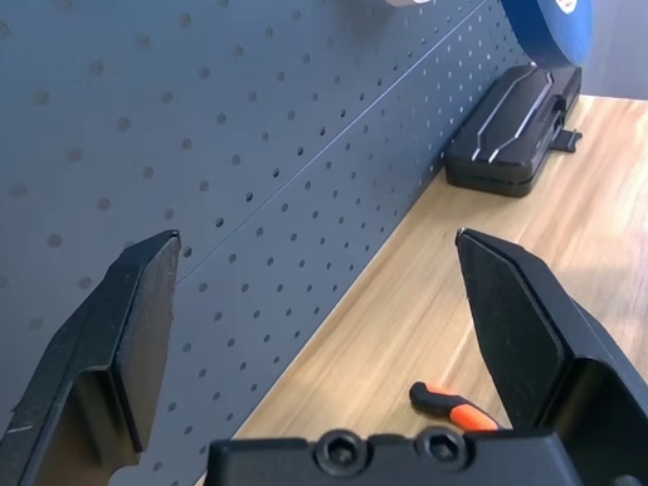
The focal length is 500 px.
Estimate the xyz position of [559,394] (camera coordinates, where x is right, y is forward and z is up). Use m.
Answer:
(0.041, 0.088, -0.026)

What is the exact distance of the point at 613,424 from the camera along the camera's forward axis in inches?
3.15

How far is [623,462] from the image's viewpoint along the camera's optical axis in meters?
0.078

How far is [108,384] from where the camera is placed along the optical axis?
79 mm

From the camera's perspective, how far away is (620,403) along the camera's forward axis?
0.078 meters

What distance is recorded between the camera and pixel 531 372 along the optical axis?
9.4cm

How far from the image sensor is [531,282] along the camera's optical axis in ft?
0.322

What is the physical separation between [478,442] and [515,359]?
4.2 cm

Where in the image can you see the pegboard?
[218, 83]

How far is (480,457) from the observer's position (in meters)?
0.062

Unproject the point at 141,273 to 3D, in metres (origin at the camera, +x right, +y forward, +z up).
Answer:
(-0.036, 0.098, -0.006)

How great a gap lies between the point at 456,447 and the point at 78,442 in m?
0.056

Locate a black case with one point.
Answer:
(517, 126)

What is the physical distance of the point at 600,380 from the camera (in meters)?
0.082
